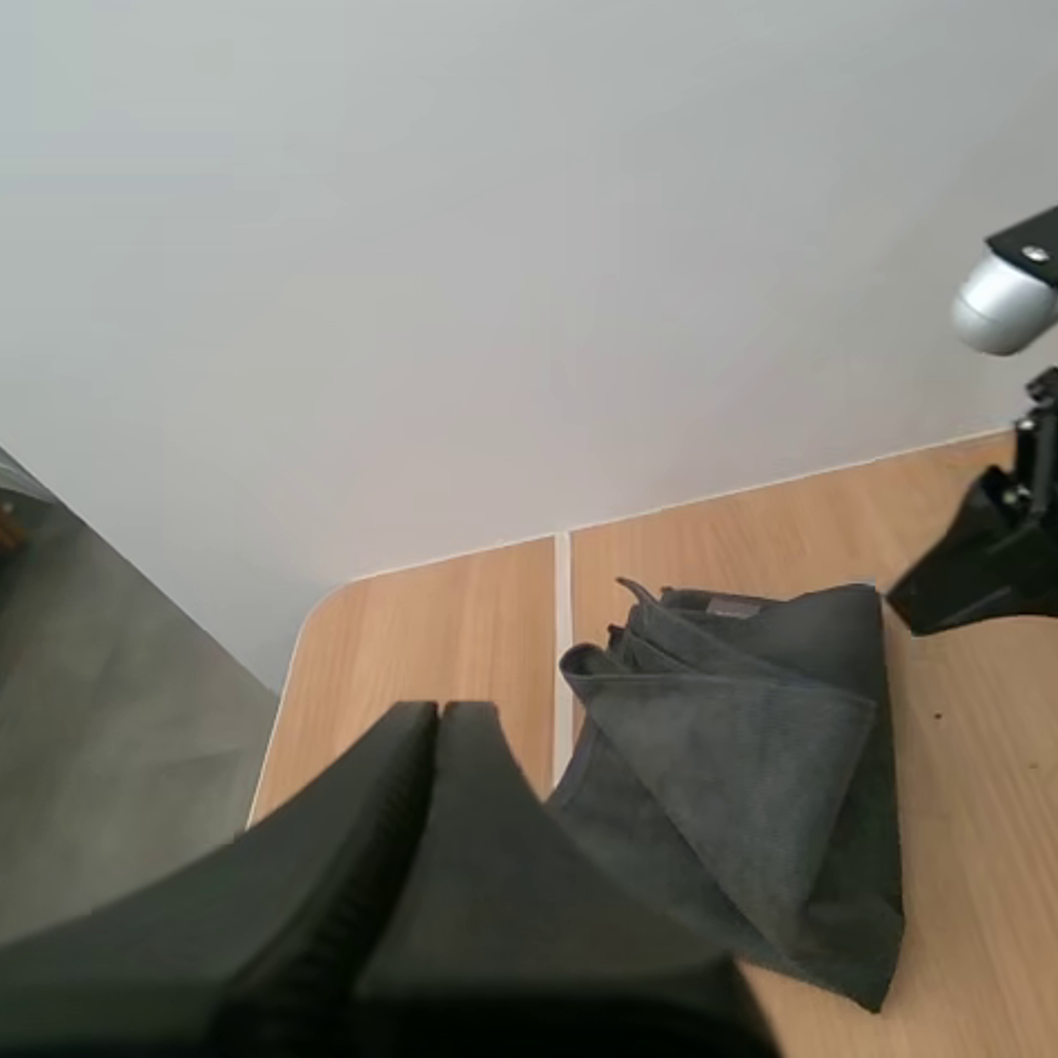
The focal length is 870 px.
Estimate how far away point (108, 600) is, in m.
2.065
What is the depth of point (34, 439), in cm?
58.3
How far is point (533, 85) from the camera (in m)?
0.413
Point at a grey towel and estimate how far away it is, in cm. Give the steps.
Pixel: (729, 780)
Opposite edges: (558, 789), (894, 799)
Span in pixels = √((894 − 558)² + (799 − 789)²) = 336 px
Real span ≈ 17.9 cm
Depth = focal length × real span / span in pixels = 870 × 17.9 / 336 = 46.3 cm
